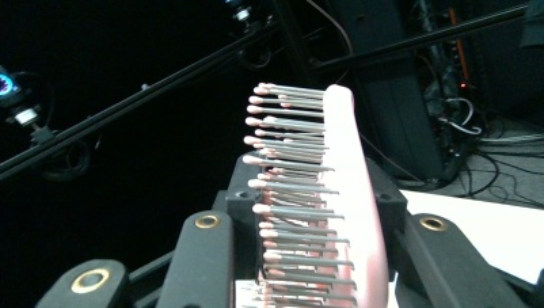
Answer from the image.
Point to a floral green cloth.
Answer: I can't tell, because I don't see any floral green cloth.
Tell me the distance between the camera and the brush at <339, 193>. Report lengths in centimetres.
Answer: 7.9 cm.
